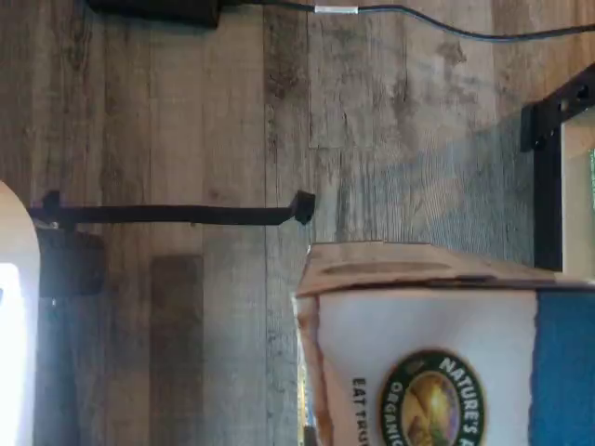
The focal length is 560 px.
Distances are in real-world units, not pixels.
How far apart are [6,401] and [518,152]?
1.687 ft

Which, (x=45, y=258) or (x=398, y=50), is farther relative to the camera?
(x=398, y=50)

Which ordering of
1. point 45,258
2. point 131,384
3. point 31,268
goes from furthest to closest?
point 131,384
point 45,258
point 31,268

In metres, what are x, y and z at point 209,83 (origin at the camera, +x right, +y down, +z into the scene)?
(-0.103, -0.162, 0.606)

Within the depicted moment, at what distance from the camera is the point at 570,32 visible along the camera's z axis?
60.5 centimetres

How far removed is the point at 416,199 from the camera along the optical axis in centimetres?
59.2

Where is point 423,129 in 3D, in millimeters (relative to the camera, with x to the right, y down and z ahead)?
(126, -110, 598)

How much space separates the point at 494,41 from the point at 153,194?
40.0 centimetres

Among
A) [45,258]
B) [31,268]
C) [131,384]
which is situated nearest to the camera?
[31,268]

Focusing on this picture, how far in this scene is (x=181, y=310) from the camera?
23.10 inches

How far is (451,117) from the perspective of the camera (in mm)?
599

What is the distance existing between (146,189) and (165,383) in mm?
204

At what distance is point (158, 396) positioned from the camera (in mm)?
580

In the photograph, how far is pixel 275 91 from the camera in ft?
1.982

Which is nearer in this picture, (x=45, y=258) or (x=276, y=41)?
(x=45, y=258)

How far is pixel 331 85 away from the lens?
604 mm

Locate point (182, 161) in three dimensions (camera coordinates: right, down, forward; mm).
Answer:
(-131, -77, 600)

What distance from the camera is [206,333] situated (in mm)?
584

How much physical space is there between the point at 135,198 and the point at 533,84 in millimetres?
441

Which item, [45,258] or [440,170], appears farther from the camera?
[440,170]

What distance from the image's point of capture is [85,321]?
588 millimetres

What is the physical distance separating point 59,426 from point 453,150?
49.7 centimetres

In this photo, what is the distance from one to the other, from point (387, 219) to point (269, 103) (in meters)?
0.178
